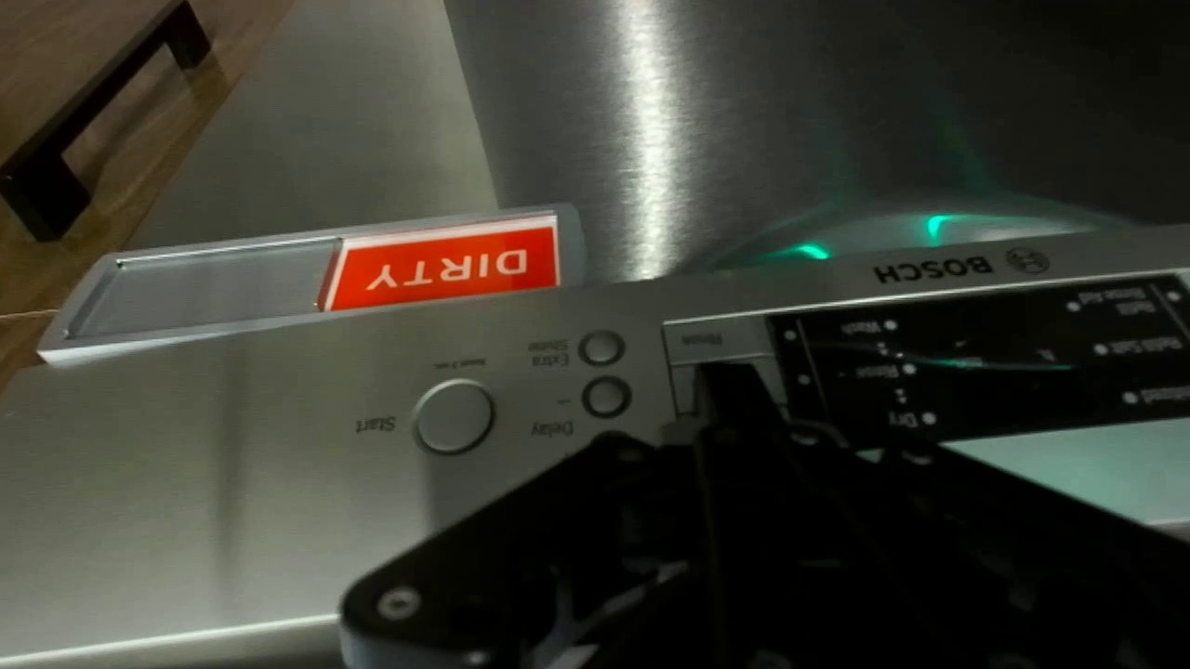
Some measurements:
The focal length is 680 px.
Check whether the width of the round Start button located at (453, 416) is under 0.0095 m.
nope

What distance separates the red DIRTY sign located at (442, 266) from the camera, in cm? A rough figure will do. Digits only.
24

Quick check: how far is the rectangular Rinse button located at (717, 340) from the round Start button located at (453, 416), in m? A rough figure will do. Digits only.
0.08

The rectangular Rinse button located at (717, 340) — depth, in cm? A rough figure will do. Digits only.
19

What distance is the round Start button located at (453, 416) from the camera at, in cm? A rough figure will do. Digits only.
18

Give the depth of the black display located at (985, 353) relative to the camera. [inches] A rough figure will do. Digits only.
7

